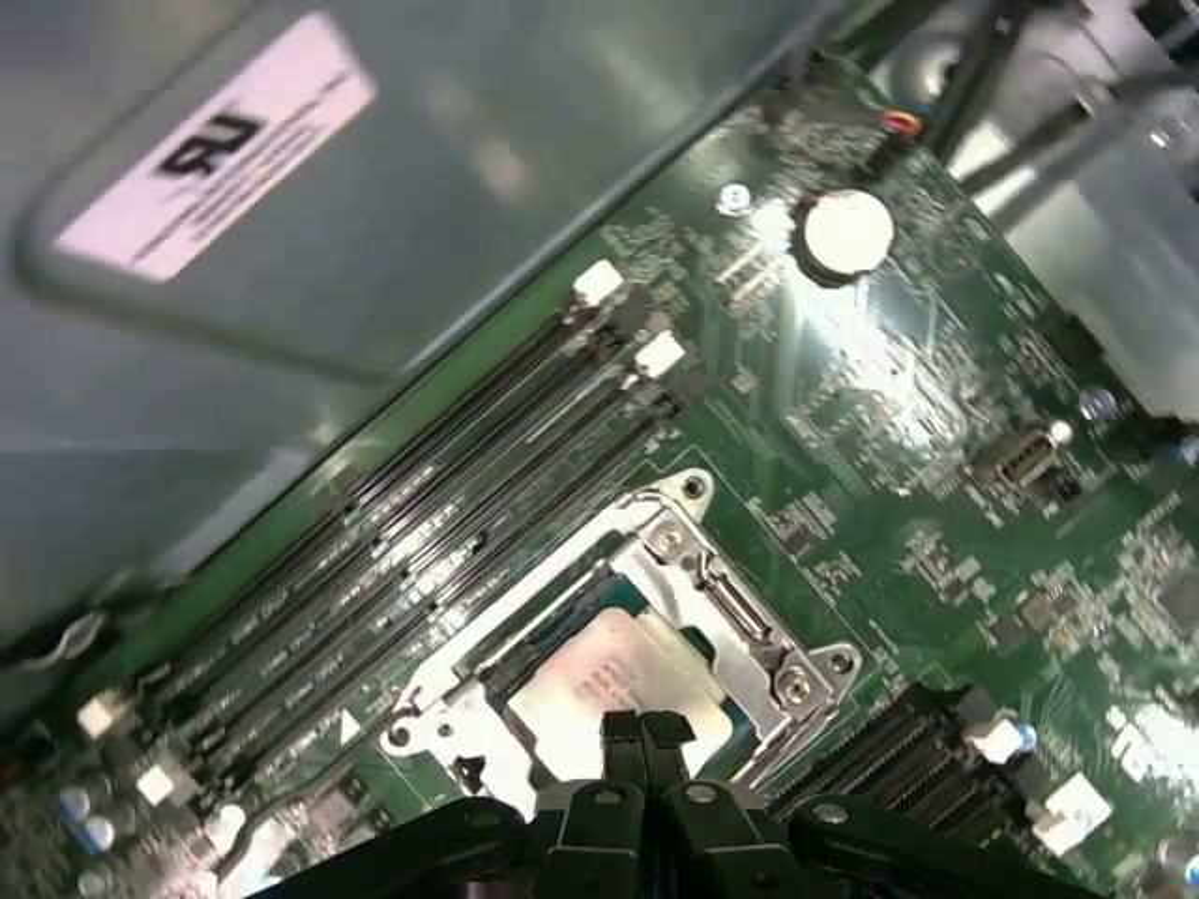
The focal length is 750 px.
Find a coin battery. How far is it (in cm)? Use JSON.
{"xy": [847, 229], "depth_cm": 17.2}
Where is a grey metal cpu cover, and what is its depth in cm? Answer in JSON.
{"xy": [740, 615], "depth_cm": 17.5}
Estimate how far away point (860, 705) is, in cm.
18.1
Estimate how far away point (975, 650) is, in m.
0.180
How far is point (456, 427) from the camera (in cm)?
17.8
